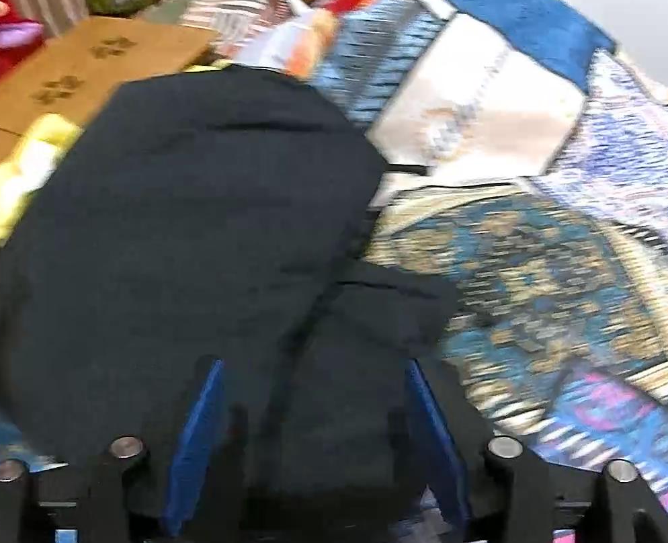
| the spot at pixel column 45, row 106 compared to the spot at pixel column 207, row 421, nearer | The spot at pixel column 207, row 421 |
| the spot at pixel column 66, row 513 compared to the spot at pixel column 576, row 318, nearer | The spot at pixel column 66, row 513 |
| the spot at pixel column 153, row 80 compared to the spot at pixel column 257, row 515, nearer | The spot at pixel column 257, row 515 |
| the spot at pixel column 200, row 538 range from camera | 133 mm |
